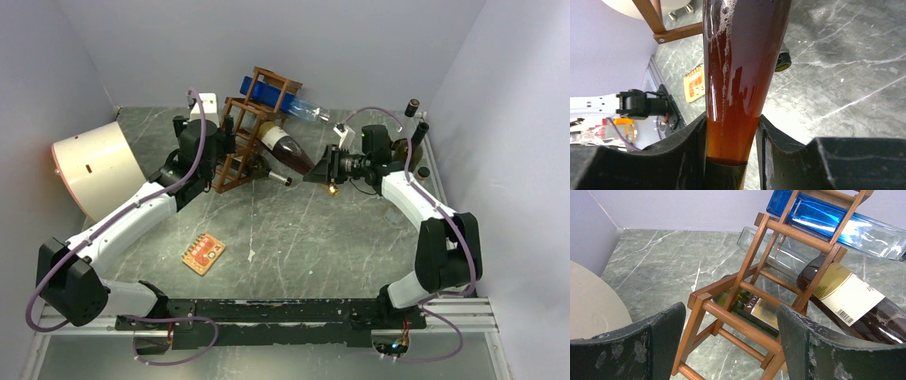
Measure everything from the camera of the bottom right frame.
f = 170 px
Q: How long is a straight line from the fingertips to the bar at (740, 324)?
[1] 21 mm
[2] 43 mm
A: [2]
